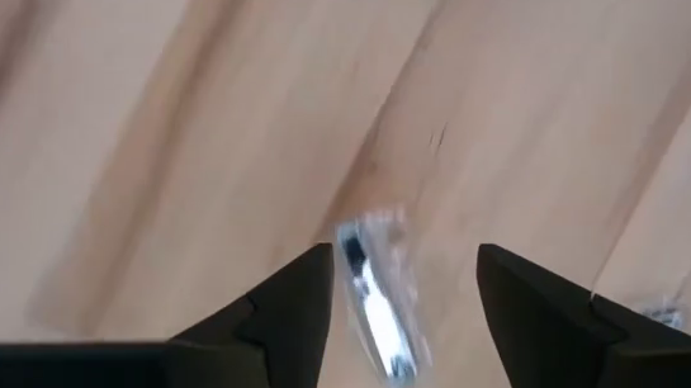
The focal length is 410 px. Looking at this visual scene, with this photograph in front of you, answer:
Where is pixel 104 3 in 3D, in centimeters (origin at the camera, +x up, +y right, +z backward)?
(7.8, -9.9, -17.4)

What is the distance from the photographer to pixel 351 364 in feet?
0.644

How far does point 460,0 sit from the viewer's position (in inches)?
7.26

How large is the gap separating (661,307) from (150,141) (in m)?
0.267

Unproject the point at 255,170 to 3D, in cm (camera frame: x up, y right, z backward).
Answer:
(1.0, -3.9, -18.5)

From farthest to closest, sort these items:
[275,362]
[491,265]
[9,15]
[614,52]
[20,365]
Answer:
[614,52] → [9,15] → [491,265] → [275,362] → [20,365]

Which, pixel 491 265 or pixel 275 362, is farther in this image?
pixel 491 265

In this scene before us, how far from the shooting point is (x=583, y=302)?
0.223 ft

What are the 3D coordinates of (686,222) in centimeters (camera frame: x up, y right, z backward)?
(-1.5, 18.1, -20.4)

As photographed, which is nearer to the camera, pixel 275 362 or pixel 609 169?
pixel 275 362

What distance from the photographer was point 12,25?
0.172 metres

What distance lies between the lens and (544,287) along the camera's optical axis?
0.247 feet

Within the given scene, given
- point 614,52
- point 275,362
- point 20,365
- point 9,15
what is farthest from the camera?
point 614,52

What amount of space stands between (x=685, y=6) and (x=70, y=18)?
28.4 cm

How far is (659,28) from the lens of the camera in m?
0.193

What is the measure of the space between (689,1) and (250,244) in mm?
245

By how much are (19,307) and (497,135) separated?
22.5cm

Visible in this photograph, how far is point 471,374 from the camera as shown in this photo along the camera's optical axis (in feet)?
0.663

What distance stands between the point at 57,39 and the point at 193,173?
75 millimetres

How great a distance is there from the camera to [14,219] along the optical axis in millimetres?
179

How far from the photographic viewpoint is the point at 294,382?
73 mm

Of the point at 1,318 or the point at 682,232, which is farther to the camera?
the point at 682,232

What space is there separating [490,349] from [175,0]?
0.216 m
